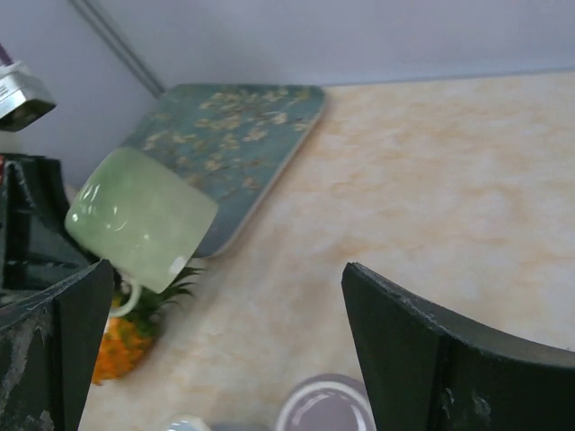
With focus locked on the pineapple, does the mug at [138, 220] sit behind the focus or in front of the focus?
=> in front of the focus
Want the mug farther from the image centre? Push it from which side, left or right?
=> right
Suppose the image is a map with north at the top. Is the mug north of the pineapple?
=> yes
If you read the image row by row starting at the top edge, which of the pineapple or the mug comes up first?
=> the mug
